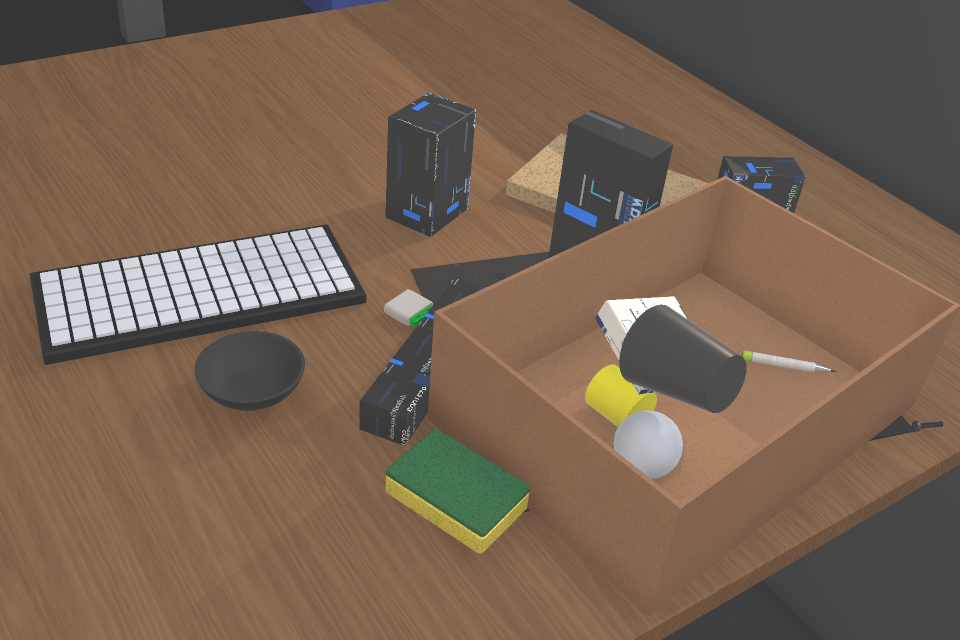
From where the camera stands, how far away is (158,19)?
3.12m

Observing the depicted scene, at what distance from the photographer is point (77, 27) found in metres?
3.17

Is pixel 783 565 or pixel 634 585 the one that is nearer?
pixel 634 585

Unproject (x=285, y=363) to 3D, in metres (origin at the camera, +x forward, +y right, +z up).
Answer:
(0.929, -0.176, -0.039)

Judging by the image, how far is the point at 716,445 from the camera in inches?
35.59

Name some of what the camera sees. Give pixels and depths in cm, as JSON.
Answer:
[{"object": "keyboard", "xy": [190, 292], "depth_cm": 99.2}, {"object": "ball", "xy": [649, 442], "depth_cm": 83.0}]

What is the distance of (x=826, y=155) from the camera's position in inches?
53.07

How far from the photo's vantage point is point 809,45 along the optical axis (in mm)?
1319

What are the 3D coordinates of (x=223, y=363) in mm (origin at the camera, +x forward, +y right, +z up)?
(924, -230, -39)

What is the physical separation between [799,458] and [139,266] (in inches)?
25.37

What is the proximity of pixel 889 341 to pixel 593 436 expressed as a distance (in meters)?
0.38

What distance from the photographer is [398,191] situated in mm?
1118

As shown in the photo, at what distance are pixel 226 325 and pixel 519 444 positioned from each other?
1.082 ft

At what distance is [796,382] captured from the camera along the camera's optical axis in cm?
97.9

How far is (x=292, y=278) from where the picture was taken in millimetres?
1022

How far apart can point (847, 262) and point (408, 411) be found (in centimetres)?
43.7

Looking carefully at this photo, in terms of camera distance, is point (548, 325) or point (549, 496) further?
point (548, 325)
